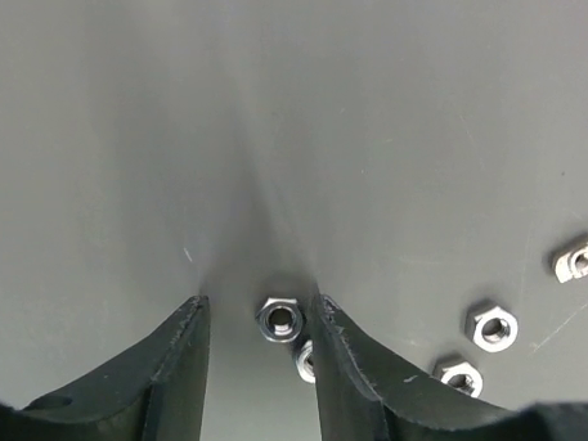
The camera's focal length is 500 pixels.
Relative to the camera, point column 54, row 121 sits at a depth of 13.5 cm.
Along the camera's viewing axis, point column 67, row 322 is 14.6 cm out.
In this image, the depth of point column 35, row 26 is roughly 12.9 cm.
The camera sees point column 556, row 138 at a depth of 14.7 cm.
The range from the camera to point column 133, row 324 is 14.8 cm.
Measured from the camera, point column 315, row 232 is 14.7 cm away.
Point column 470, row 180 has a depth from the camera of 14.7 cm.
